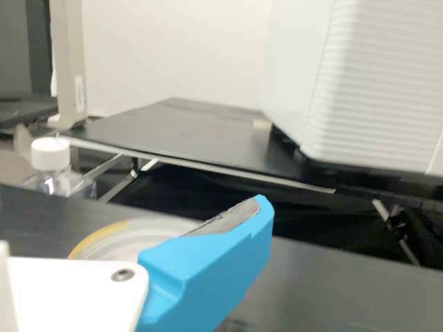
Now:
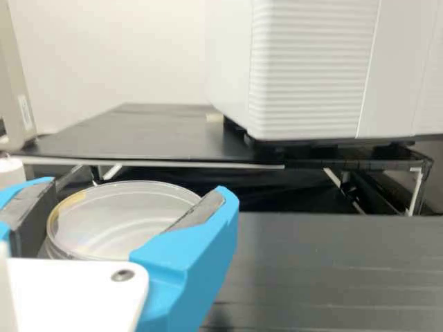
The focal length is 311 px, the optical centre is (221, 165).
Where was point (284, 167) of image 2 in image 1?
[333, 191]
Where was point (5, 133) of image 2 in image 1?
[57, 111]
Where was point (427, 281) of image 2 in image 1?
out of view
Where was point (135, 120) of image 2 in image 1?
[182, 116]
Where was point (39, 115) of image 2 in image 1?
[93, 98]
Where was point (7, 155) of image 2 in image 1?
[56, 134]
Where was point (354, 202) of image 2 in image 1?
[401, 240]
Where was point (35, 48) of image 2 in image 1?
[99, 33]
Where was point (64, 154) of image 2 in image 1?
[108, 141]
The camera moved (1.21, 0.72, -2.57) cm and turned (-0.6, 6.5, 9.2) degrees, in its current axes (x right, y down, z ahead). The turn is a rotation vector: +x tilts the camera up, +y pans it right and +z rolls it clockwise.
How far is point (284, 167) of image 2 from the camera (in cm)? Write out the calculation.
Same point in image 1: (333, 191)
Lens distortion: small
With the camera's turn undone = (333, 191) rotated by (0.6, -6.5, -9.2) degrees = (297, 172)
Disparity in x = 297 − 284 = 13 px
Pixels from centre = 297 − 221 = 76 px
Depth = (focal length × move right − pixels from centre × move ahead) ÷ disparity = (311 × 1.21 − 76 × (-2.57)) ÷ 13 = (376.31 − (-195.32)) ÷ 13 = 571.63 ÷ 13 = 44.0 cm
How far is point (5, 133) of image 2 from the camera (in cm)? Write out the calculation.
Same point in image 1: (57, 111)
Lens distortion: small
With the camera's turn undone = (57, 111) rotated by (0.6, -6.5, -9.2) degrees = (1, 136)
Disparity in x = 1 − 5 = -4 px, too small to triangulate
Depth by eye ≈ 50.4 cm
